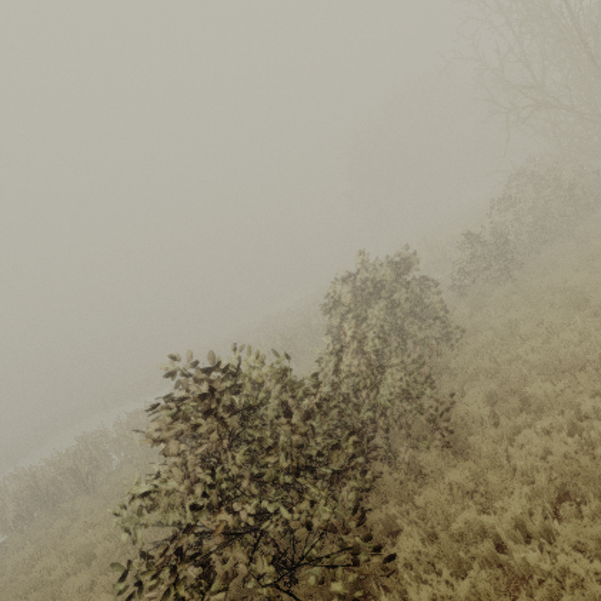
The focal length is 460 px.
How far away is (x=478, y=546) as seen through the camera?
5.29 meters

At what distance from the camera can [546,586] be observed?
183 inches

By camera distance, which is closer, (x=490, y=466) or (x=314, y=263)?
(x=490, y=466)

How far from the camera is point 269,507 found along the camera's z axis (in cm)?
460

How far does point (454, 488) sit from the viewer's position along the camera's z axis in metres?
6.20

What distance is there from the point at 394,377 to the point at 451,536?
8.33ft

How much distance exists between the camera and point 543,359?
28.9 feet

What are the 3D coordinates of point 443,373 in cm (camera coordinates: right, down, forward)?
(344, 178, 1108)

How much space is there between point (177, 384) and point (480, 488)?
4.24m

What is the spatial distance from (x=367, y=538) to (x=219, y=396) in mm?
2247

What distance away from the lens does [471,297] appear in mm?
15448

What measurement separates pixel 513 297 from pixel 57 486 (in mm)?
17660

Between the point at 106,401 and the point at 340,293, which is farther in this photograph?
the point at 106,401

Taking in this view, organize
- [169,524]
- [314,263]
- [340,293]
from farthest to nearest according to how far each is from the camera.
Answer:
[314,263] > [340,293] > [169,524]

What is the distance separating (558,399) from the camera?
23.8 ft

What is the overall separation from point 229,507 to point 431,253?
19267mm

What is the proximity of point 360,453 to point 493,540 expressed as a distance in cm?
249

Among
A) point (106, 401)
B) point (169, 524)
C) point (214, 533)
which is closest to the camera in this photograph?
point (214, 533)

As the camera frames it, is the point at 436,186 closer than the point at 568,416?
No

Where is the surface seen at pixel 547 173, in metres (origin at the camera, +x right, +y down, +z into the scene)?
(9.63, -4.93, 18.30)

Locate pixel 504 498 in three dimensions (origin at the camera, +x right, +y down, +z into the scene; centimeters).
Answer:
(253, 247, 563)
